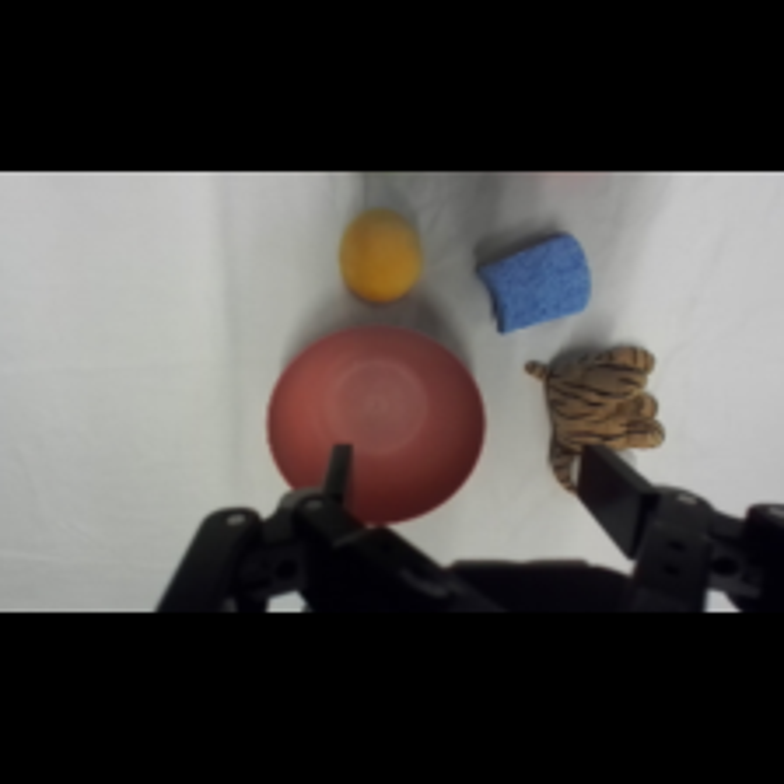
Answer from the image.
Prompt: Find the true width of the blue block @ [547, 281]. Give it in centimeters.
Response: ~7.1 centimeters

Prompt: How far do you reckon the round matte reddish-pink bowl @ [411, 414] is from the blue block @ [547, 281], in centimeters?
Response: ~16.3 centimeters

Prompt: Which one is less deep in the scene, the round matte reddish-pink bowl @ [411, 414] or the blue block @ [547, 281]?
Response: The blue block

